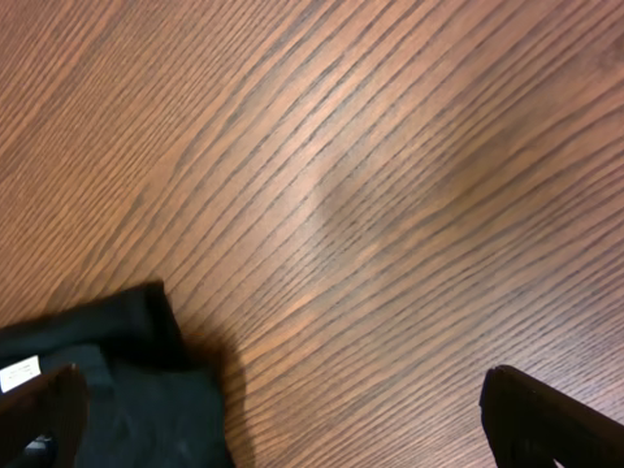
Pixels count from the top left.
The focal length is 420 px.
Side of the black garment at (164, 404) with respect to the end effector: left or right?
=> left
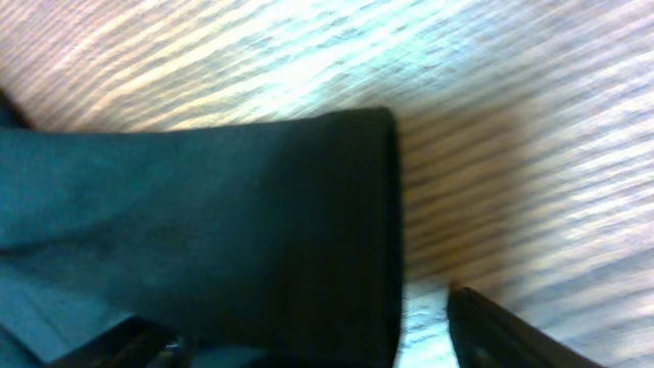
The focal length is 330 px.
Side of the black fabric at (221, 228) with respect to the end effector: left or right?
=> left
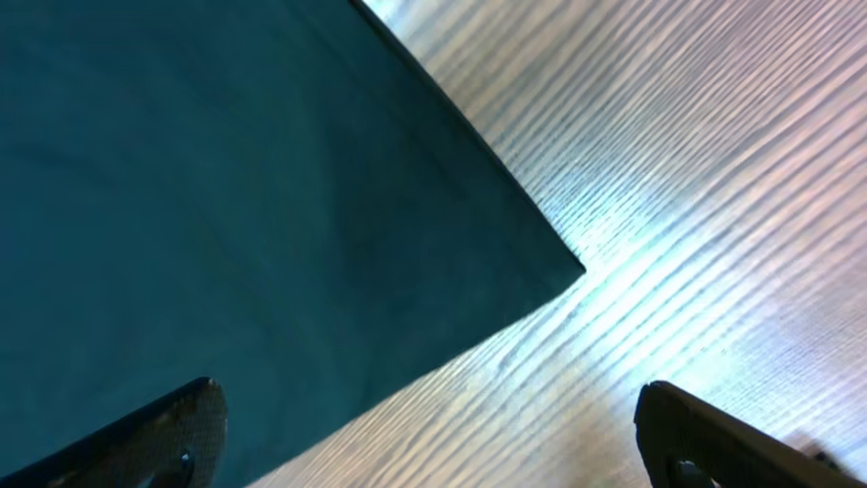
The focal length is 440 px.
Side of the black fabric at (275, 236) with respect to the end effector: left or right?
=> left
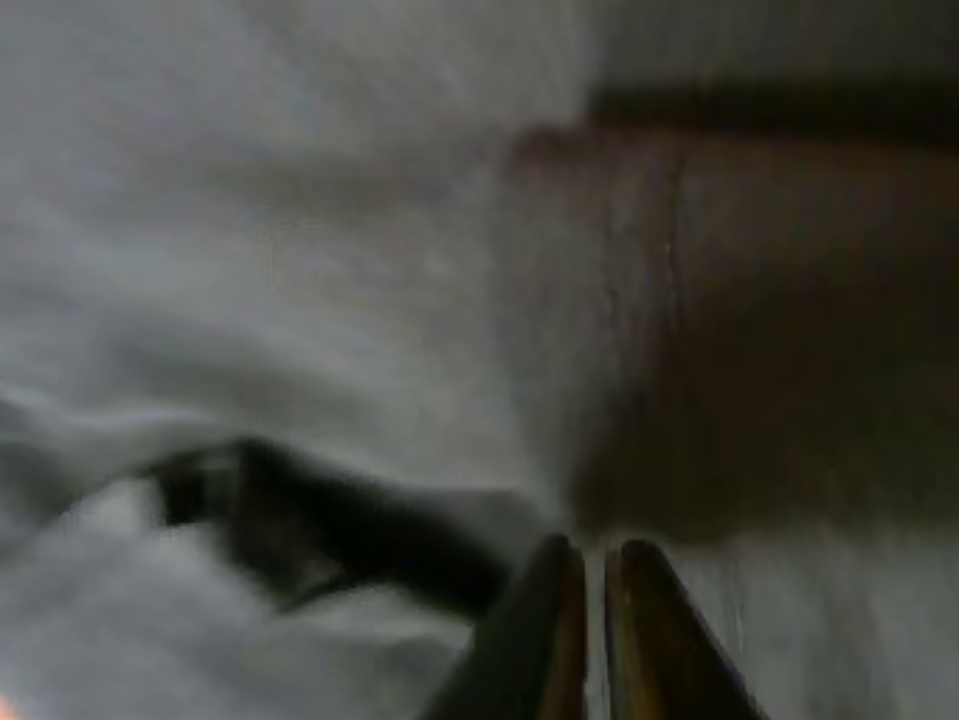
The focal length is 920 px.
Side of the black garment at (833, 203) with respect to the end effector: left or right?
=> right
